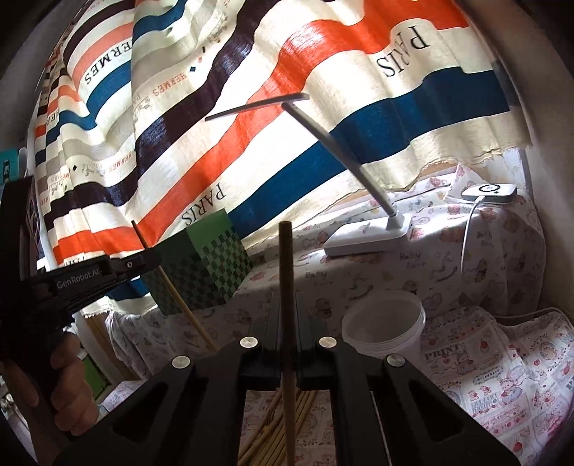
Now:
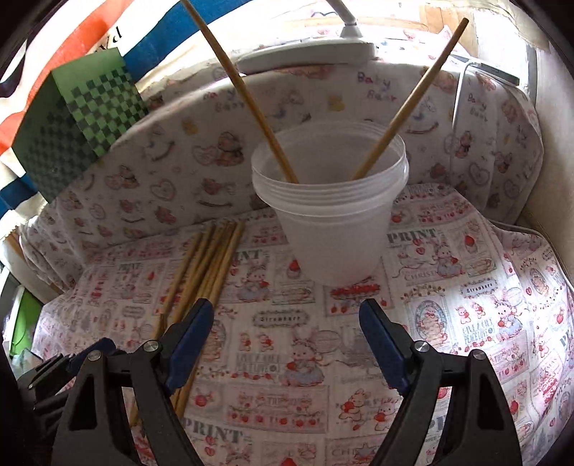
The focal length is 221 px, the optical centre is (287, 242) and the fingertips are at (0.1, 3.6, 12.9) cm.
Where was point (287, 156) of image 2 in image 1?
[360, 318]
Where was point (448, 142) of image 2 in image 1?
[467, 275]
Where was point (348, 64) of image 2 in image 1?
[393, 250]
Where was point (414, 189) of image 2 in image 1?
[447, 317]
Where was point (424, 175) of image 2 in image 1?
[453, 304]
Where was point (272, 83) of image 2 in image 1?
[347, 268]
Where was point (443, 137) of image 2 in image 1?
[463, 274]
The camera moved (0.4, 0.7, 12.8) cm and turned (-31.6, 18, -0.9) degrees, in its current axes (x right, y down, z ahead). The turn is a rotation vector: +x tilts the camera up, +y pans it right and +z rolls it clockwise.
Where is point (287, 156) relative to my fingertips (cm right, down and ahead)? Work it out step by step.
Same point in image 1: (360, 318)
Lens distortion: too large to triangulate
Depth ≈ 15.3 cm
Right of the camera ≈ 0.0 cm
Down from the camera ≈ -6.2 cm
From the fingertips = (right, down, depth) - fingertips = (0.0, -6.2, 15.3) - (0.1, 3.6, 12.9) = (-0.1, -9.8, 2.4) cm
Between the fingers? no
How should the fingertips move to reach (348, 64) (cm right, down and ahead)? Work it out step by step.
Same point in image 1: (393, 250)
Lens distortion: too large to triangulate
Depth ≈ 13.0 cm
Right of the camera ≈ 5.0 cm
Down from the camera ≈ -14.4 cm
From the fingertips = (right, down, depth) - fingertips = (5.0, -14.4, 13.0) - (0.1, 3.6, 12.9) = (4.9, -18.0, 0.1) cm
Between the fingers? no
